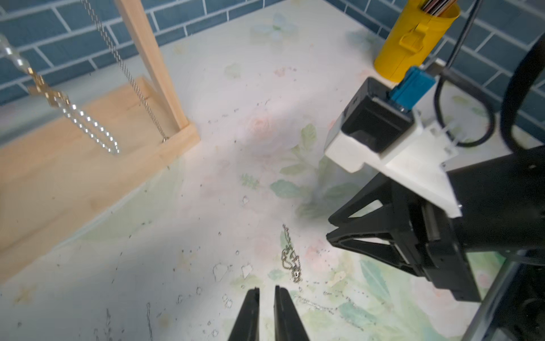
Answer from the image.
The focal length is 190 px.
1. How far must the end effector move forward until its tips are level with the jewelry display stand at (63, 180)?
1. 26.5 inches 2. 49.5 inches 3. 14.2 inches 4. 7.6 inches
4.
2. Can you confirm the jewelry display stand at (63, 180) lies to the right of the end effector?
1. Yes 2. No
2.
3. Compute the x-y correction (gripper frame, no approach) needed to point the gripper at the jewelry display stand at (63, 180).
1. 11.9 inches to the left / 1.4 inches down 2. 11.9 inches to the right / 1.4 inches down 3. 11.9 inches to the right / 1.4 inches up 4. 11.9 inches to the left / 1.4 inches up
1.
